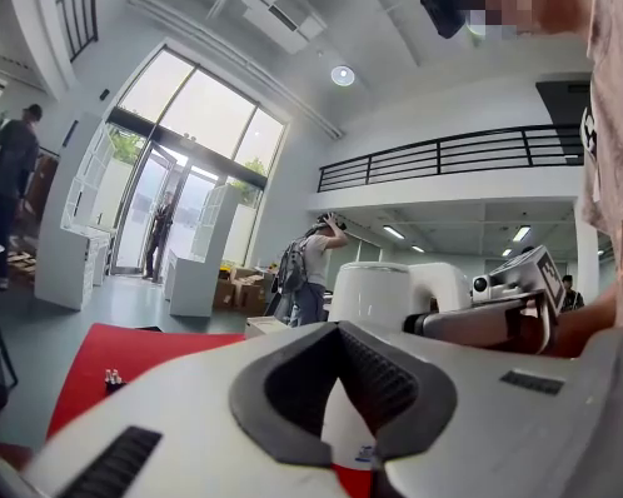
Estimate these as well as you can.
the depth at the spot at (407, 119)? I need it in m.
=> I'd say 2.71 m.
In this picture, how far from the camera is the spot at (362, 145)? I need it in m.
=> Estimated at 3.40 m.
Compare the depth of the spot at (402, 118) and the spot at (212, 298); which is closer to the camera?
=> Pretty sure it's the spot at (212, 298).
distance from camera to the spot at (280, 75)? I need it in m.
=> I'd estimate 2.77 m.
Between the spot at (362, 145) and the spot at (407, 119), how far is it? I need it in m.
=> That's roughly 1.02 m.
